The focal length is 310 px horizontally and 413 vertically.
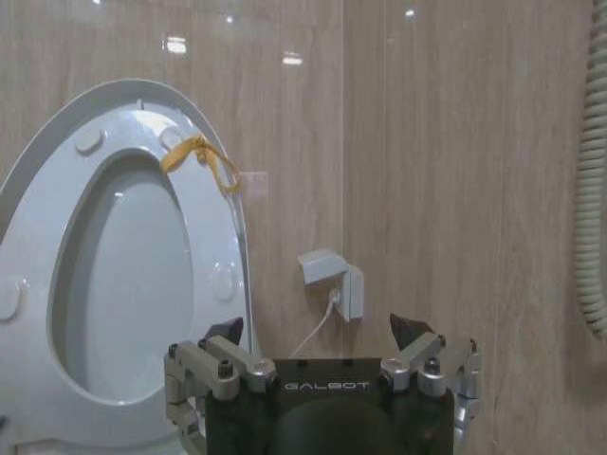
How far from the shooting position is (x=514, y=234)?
0.361 meters

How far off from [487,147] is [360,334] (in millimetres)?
472

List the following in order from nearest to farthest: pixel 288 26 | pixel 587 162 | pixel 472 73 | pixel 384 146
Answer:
pixel 587 162, pixel 472 73, pixel 384 146, pixel 288 26

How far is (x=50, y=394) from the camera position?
437 mm

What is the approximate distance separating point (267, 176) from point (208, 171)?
0.313 metres

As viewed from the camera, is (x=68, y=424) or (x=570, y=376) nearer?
(x=570, y=376)

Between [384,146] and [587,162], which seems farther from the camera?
[384,146]

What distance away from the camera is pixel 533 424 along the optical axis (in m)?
0.337

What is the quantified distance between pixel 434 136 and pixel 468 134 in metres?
0.077

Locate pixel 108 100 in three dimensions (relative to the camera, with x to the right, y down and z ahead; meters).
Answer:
(-0.356, -0.177, 0.553)

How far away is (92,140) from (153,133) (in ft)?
0.302

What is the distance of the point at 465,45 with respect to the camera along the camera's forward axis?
0.440m

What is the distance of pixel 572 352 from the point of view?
0.298 meters

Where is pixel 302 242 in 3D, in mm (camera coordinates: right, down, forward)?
(-11, 21, 844)

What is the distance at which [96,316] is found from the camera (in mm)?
503

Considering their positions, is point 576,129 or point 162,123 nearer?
point 576,129

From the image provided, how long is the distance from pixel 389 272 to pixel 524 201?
0.328 meters

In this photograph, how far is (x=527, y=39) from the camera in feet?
1.134

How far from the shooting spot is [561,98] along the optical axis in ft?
1.021

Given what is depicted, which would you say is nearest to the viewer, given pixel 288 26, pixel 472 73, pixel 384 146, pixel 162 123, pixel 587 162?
pixel 587 162

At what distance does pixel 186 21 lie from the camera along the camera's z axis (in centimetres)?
79.5

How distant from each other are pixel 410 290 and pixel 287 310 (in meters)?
0.359

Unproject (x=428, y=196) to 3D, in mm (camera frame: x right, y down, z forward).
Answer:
(209, -45, 526)
